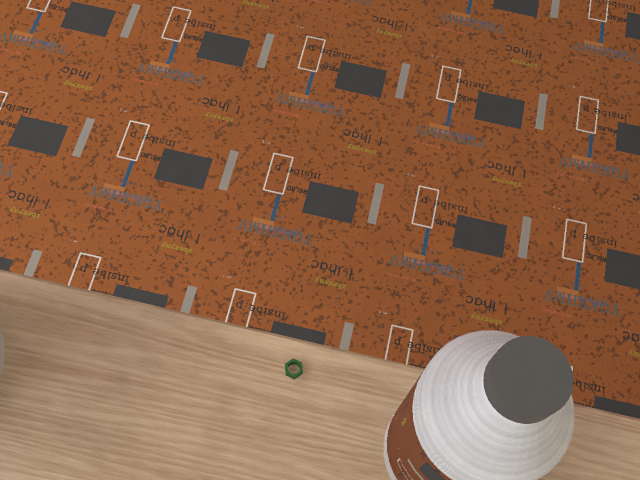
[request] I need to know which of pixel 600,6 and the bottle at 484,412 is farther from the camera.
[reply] Out of pixel 600,6 and the bottle at 484,412, the one further from the camera is pixel 600,6.
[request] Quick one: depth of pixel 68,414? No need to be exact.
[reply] Measured from the camera, pixel 68,414 is 45 cm away.
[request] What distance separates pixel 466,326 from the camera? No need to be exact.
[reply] Pixel 466,326 lies at roughly 125 cm from the camera.
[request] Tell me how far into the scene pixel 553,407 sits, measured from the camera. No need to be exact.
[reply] The distance between the lens and pixel 553,407 is 29 cm.
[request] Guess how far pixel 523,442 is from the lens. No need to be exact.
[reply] From where the picture was taken, pixel 523,442 is about 31 cm away.
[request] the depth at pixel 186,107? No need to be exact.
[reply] The scene depth at pixel 186,107 is 138 cm.
